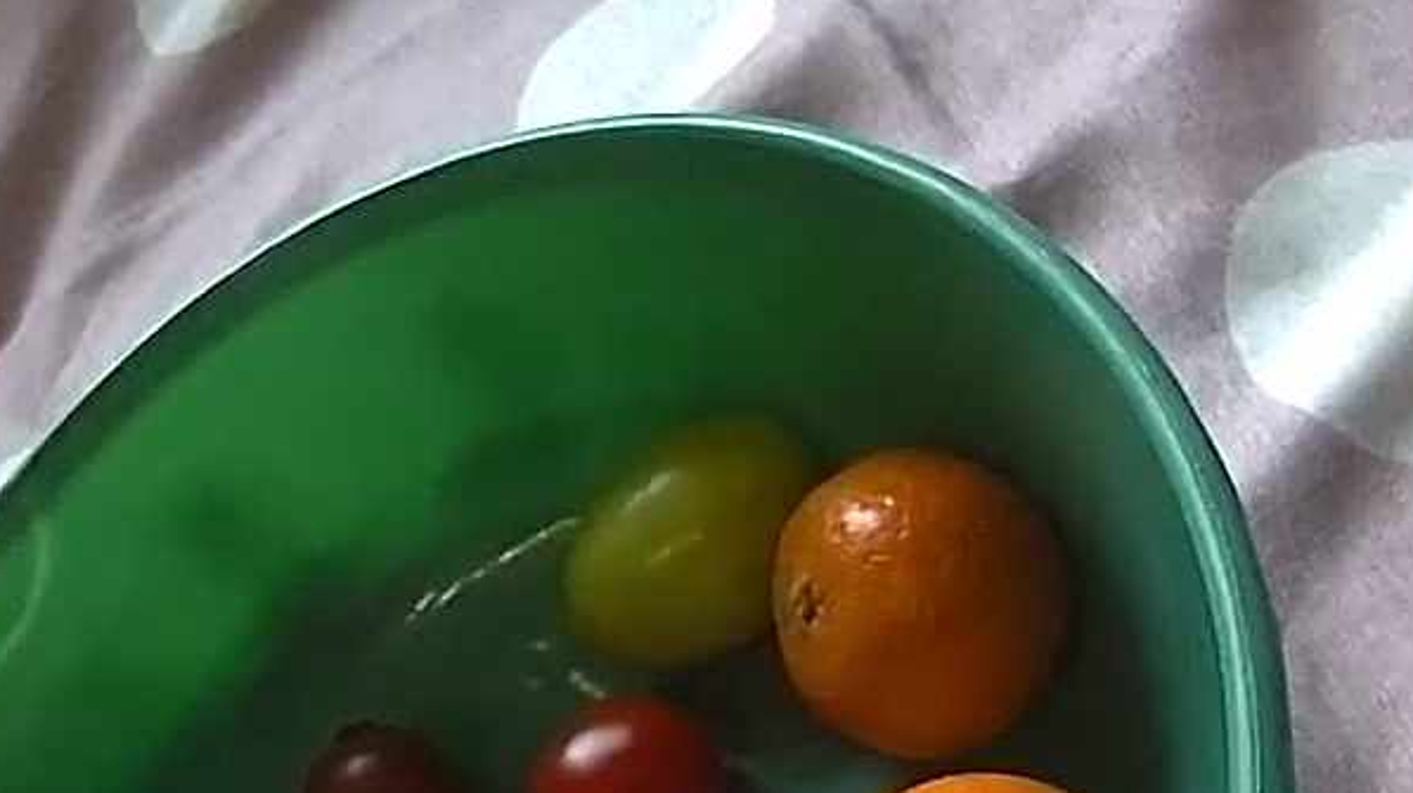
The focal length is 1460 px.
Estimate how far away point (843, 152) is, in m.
0.171
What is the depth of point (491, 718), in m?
0.247
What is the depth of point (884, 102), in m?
0.278
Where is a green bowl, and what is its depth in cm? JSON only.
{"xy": [301, 521], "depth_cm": 25.1}
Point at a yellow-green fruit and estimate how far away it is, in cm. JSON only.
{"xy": [670, 555], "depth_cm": 21.7}
